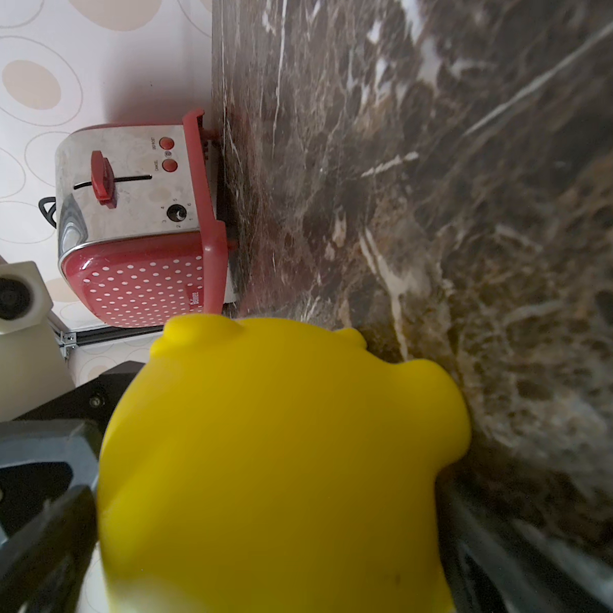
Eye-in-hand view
Operator: Would the red polka-dot toaster remain out ahead of the end effector after it moves 0.7 meters forward?
Robot: nope
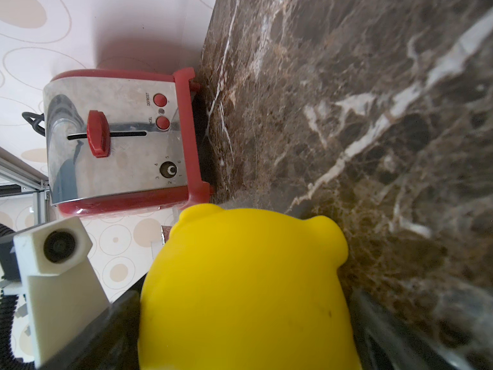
Operator: Would the red polka-dot toaster remain out ahead of the end effector after it moves 0.4 meters forward?
Robot: nope
